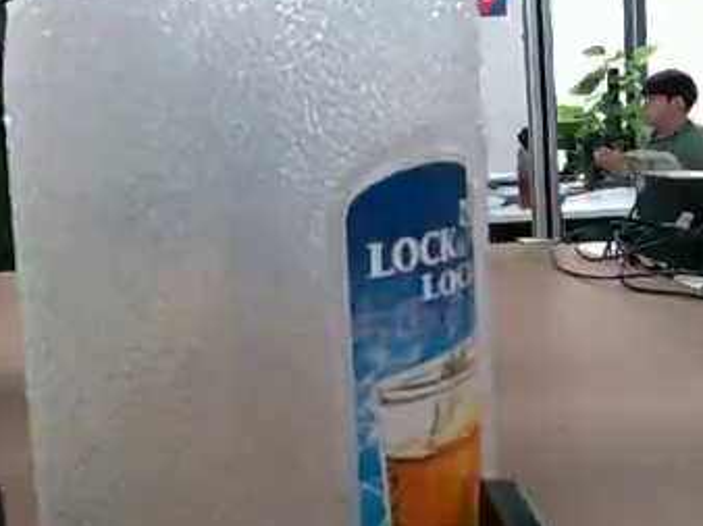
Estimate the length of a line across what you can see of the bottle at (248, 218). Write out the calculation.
Real size ≈ 7.7 cm
Opposite edges: (15, 224), (483, 213)
Size in the image = √((483 - 15)² + (224 - 213)²) = 468 px
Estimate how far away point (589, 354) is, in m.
0.665
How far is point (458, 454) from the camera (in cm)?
12.8
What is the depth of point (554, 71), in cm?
145.0
